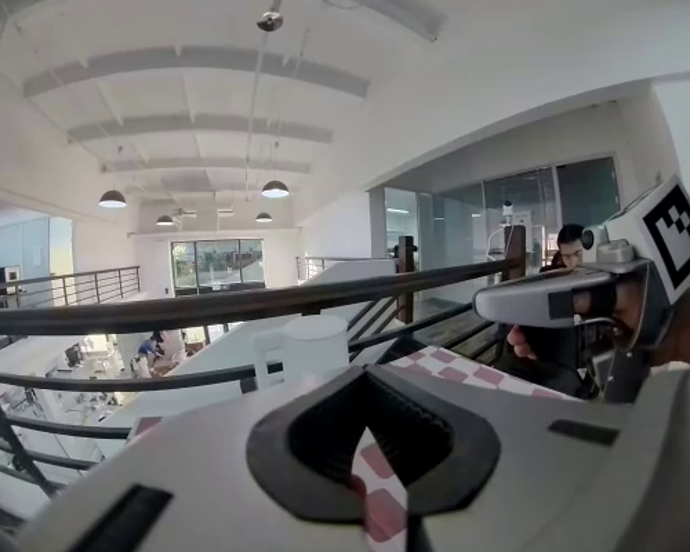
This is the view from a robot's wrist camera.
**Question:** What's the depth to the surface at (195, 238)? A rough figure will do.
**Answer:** around 5.4 m

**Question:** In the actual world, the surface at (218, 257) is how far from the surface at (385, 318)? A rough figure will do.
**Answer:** around 5.3 m

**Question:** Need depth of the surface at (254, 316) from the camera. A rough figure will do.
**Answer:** around 0.6 m

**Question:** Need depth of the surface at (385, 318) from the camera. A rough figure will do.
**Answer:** around 2.7 m

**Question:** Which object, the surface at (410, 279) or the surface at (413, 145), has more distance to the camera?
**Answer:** the surface at (413, 145)

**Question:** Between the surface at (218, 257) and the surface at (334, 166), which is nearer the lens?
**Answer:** the surface at (334, 166)

